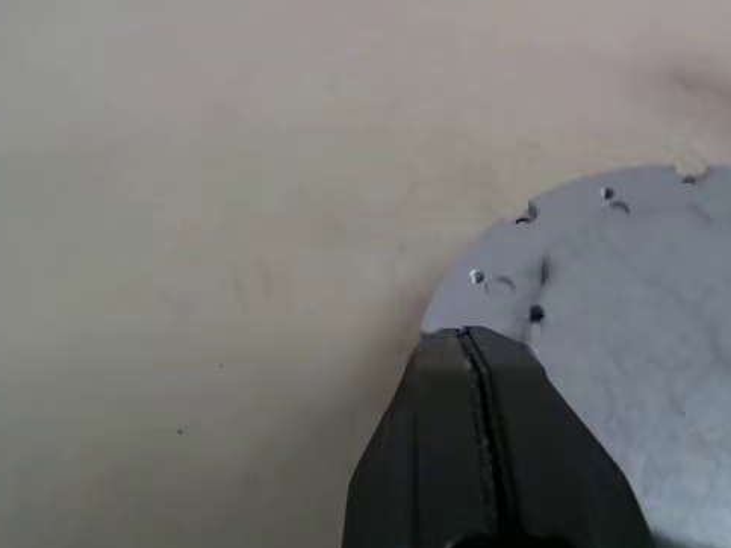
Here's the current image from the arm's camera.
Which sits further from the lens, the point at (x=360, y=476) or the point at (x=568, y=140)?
The point at (x=568, y=140), I'd say.

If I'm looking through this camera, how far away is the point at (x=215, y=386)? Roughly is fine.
13 cm, roughly.

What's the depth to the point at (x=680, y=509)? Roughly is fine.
That's 8 cm.

